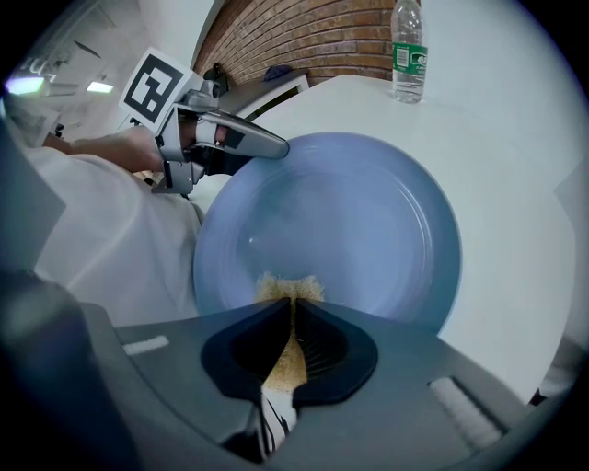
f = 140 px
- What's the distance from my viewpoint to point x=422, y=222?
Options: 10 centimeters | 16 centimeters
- 10 centimeters
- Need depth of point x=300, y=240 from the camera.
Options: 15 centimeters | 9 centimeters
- 15 centimeters
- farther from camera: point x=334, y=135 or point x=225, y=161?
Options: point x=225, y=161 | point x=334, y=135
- point x=225, y=161
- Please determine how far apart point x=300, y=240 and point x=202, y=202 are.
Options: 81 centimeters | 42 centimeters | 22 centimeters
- 22 centimeters
